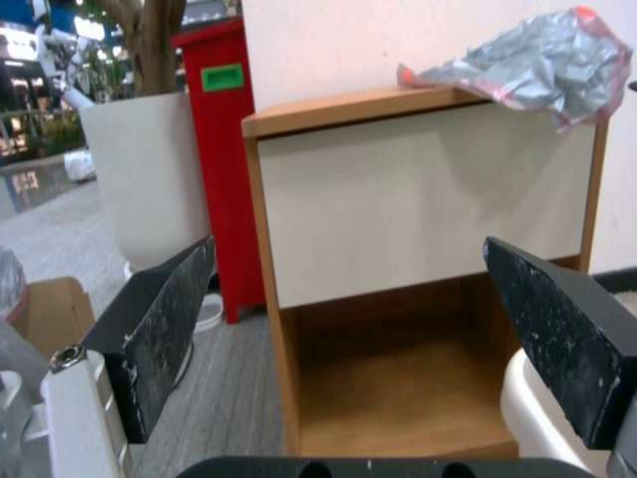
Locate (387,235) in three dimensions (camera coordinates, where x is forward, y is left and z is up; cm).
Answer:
(36.1, -7.5, 0.4)

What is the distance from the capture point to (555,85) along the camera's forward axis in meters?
0.29

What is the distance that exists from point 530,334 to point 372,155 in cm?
25.3

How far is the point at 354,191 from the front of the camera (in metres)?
0.34

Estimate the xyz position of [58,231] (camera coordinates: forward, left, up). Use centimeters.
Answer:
(200.5, 162.5, 4.1)

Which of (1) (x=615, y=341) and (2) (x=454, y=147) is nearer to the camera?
(1) (x=615, y=341)

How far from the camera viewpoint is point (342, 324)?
2.361 feet

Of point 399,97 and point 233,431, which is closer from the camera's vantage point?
point 399,97

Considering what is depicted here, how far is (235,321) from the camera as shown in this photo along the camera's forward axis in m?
0.94

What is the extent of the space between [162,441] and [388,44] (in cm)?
73.2

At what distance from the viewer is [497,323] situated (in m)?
0.60

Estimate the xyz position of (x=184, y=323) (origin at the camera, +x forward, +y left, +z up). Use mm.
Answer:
(100, 41, -19)

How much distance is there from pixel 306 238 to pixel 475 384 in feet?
1.25

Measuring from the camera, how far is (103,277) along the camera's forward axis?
1339 mm

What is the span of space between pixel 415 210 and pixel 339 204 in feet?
0.27

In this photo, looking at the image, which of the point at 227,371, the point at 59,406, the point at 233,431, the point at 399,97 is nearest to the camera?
the point at 59,406

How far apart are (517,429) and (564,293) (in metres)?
0.21

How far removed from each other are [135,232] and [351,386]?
71.8cm

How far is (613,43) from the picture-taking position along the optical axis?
308 mm

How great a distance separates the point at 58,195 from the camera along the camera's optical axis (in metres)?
3.01

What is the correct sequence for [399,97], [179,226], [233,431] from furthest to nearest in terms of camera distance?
1. [179,226]
2. [233,431]
3. [399,97]

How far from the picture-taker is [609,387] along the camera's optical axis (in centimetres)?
7.0

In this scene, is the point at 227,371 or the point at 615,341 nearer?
the point at 615,341
